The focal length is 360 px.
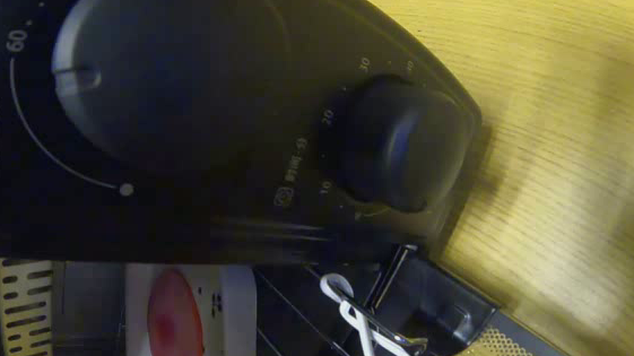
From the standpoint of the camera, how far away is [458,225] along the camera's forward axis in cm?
16.1

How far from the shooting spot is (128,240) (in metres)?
0.064

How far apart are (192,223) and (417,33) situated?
0.195 m

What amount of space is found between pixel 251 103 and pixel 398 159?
37mm

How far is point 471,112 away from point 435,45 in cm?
8.1

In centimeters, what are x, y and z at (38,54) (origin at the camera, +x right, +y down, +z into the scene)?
(-4.3, -2.7, 4.4)

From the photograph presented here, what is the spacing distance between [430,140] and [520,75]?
0.108 m

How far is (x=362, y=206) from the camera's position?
0.341ft

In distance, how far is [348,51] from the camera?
0.084 m

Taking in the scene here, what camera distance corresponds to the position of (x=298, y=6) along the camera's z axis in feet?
0.236

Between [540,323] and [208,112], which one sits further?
[540,323]

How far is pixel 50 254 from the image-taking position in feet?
0.178

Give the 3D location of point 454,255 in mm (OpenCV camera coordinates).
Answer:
(66, 38, 158)

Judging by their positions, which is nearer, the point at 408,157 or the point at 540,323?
the point at 408,157

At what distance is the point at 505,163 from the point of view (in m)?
0.150

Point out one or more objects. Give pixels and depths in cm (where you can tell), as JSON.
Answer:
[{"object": "worktop", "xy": [590, 107]}, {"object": "toaster oven", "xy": [138, 120], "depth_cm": 5.5}]

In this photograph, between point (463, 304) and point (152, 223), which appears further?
point (463, 304)

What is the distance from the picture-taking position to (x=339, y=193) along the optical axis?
9.6 cm
